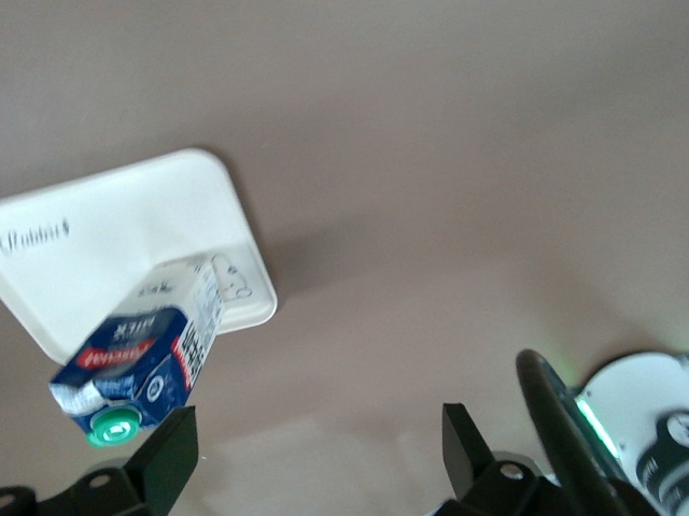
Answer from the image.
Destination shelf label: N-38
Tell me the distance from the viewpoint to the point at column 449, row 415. ~13.8 cm
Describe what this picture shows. A robot's black gripper fingers are near a blue and white carton with a green cap at the edge of a white tray, with part of a white and black device at the lower right.
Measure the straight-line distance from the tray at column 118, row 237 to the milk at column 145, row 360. ~20.2 cm
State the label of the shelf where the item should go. N-38
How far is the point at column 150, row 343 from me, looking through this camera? ~32.4 cm
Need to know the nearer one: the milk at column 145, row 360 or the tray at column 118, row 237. The milk
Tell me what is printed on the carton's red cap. The cap is green, not red.
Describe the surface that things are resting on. A plain, greyish-beige surface.
